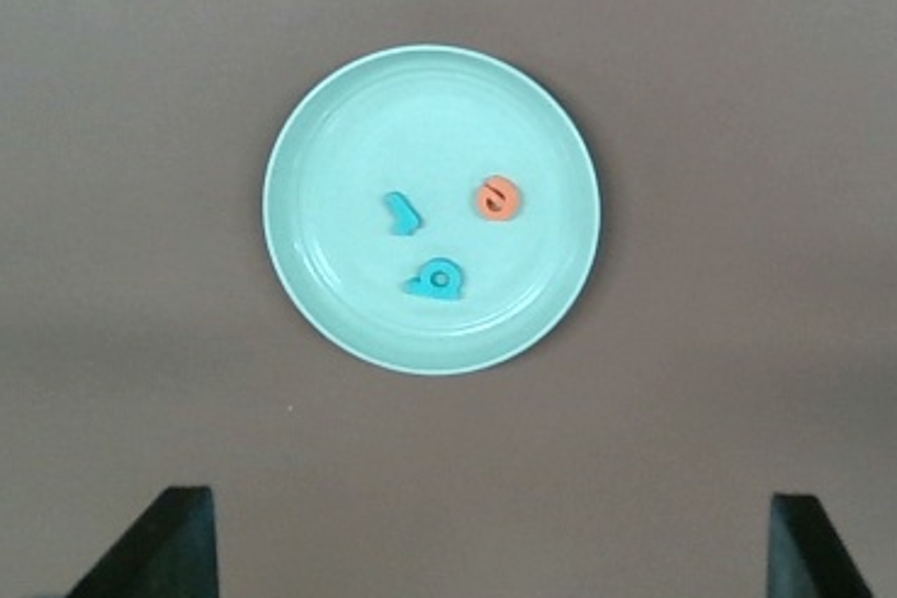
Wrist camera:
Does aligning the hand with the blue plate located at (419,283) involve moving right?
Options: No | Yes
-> No
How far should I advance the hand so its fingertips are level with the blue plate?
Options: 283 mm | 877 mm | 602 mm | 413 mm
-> 413 mm
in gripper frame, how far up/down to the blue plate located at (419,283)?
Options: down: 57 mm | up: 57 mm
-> down: 57 mm
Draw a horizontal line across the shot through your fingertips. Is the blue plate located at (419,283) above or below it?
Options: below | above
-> above
